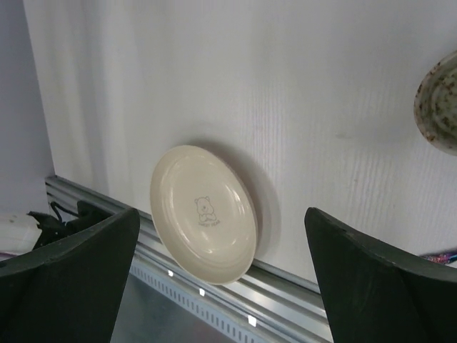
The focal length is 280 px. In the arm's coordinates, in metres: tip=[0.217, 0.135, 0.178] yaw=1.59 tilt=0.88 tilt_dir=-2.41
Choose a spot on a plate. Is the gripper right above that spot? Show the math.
Plate: pixel (202, 209)
Going straight down, the gripper lands at: (326, 163)
Offset right in the image ~ -0.176 m
Offset up in the image ~ -0.094 m
Image right, in the arm's axes = (cos(yaw), sin(yaw)) = (cos(1.59), sin(1.59)) = (-0.019, 1.000)
Image up, in the arm's axes = (-sin(yaw), cos(yaw)) = (-1.000, -0.019)
Move = offset right * image right + offset up * image up = -0.176 * (-0.019, 1.000) + (-0.094) * (-1.000, -0.019) = (0.097, -0.174) m
New position = tip + move = (0.217, 0.135) + (0.097, -0.174) = (0.314, -0.039) m
Length of the move = sqrt(0.097**2 + (-0.174)**2) = 0.199 m
Lined up (within 0.02 m)? 0.199 >= 0.02, so no
